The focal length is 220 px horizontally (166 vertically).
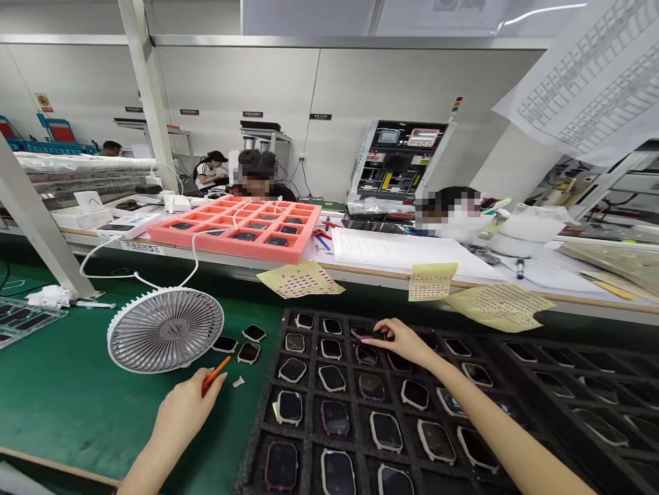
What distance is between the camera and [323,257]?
17.26 inches

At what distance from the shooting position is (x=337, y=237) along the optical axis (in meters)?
0.54

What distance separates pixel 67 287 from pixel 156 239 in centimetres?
33.9

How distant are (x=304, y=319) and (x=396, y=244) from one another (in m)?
0.31

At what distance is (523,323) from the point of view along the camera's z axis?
19.95 inches

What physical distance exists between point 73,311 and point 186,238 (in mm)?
403

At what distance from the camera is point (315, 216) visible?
577mm

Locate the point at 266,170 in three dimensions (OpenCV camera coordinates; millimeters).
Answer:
(-279, -448, 932)

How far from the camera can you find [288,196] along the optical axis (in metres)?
1.33

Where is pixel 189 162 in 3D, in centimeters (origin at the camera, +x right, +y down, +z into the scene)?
(-207.6, -169.3, 290.7)

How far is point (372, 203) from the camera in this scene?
0.65 meters

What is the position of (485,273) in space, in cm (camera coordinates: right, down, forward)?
(27.9, 6.4, 47.8)

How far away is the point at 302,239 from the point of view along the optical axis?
0.42 m

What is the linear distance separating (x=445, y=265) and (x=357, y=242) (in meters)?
0.18

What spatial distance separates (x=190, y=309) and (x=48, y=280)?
54.2cm

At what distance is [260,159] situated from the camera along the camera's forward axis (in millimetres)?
938

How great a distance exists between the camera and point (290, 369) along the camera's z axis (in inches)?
15.27
